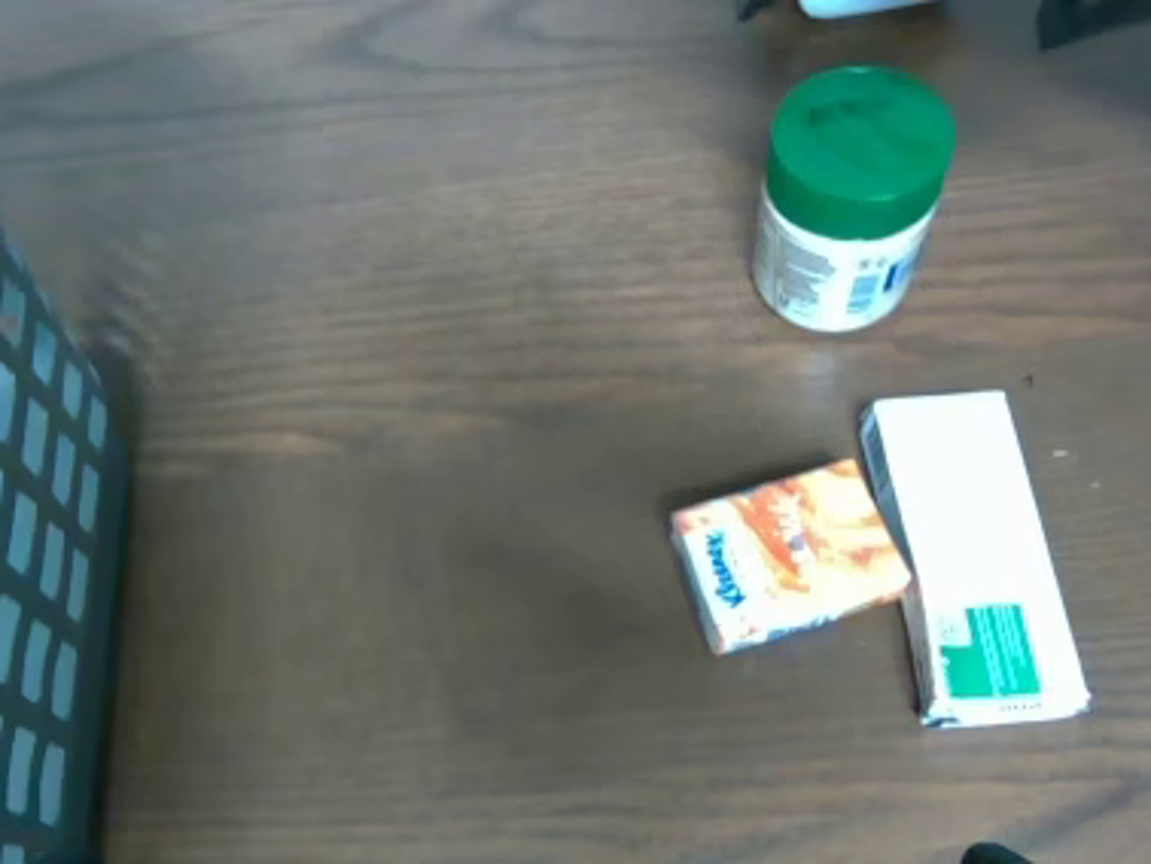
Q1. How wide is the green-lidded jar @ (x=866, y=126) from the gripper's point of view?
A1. 2.4 inches

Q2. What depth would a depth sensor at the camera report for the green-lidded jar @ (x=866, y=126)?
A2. 14.4 inches

